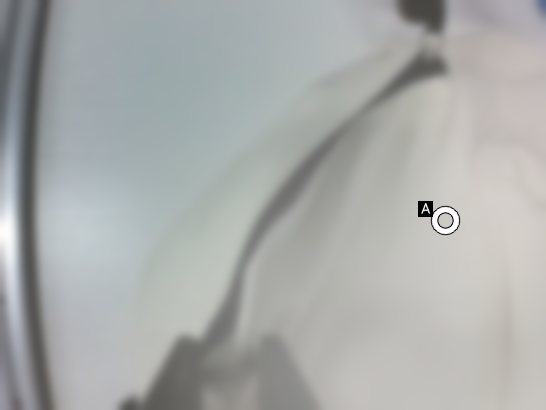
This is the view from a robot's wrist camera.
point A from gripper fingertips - 21.1 cm.
